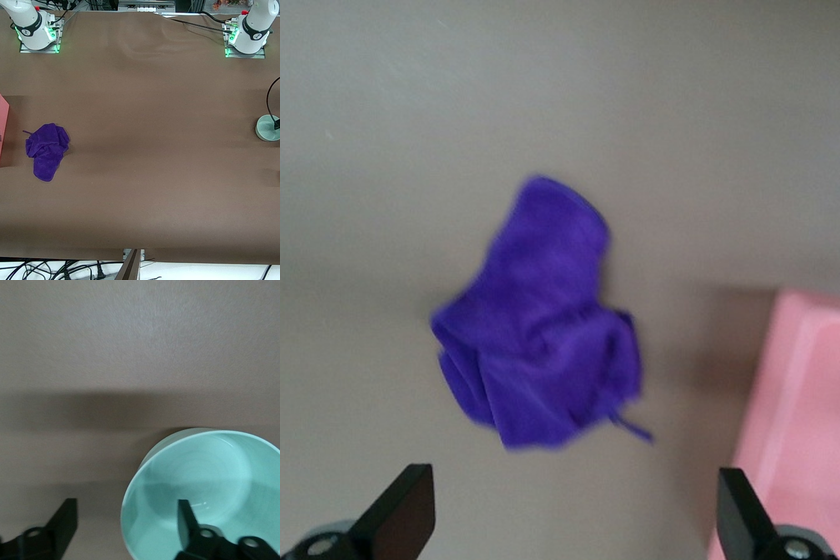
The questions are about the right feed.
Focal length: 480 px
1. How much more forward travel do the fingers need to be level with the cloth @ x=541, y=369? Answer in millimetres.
241 mm
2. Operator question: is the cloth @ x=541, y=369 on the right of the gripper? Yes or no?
no
